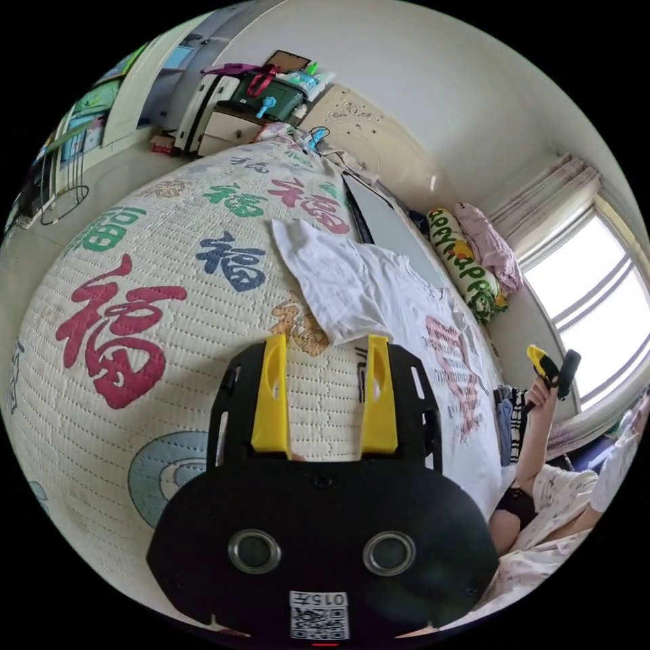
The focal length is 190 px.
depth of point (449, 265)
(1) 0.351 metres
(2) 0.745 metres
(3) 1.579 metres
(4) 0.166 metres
(3)
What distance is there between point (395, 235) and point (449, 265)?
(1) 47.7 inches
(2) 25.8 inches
(1)
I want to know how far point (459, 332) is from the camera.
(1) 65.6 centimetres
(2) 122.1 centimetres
(1)
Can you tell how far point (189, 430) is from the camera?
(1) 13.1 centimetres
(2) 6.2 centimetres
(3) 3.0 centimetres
(1)
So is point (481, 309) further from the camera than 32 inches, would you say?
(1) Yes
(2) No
(1)
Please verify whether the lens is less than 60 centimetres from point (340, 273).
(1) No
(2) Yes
(2)
